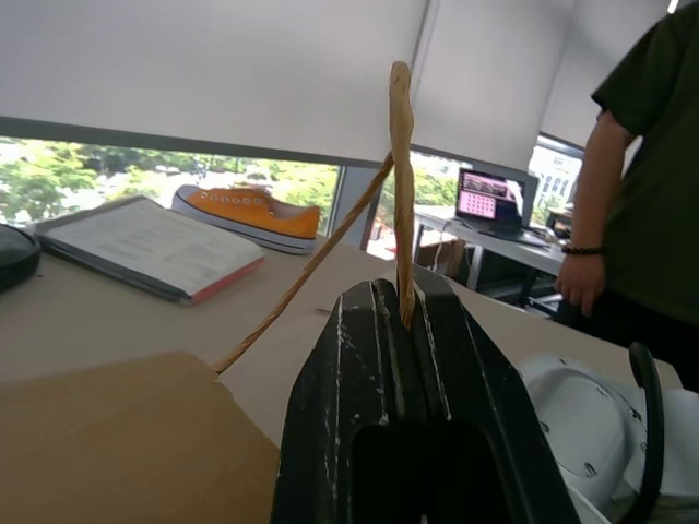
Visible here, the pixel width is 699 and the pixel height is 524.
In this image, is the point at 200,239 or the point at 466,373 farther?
the point at 200,239

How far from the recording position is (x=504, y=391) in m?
0.061

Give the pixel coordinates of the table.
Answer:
(513, 249)

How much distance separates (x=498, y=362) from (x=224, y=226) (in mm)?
708

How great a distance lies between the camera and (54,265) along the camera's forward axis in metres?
0.494

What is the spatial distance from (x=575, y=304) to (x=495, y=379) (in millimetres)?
976

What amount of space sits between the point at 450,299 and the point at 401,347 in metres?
0.013

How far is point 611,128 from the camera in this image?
0.887 m

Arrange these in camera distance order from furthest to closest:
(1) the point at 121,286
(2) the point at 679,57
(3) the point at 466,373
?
(2) the point at 679,57
(1) the point at 121,286
(3) the point at 466,373

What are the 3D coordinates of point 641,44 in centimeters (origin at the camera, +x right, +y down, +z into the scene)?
(60.2, -44.4, 87.2)

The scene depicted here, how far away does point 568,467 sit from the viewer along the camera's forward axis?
0.173 metres

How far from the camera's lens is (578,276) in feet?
2.959

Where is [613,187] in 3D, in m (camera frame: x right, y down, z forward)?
(0.558, -0.155, 0.898)

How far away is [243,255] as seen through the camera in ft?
1.908

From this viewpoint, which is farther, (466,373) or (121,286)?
(121,286)

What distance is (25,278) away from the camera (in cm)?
43.8

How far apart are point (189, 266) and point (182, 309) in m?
0.079

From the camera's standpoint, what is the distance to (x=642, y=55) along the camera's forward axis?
867mm
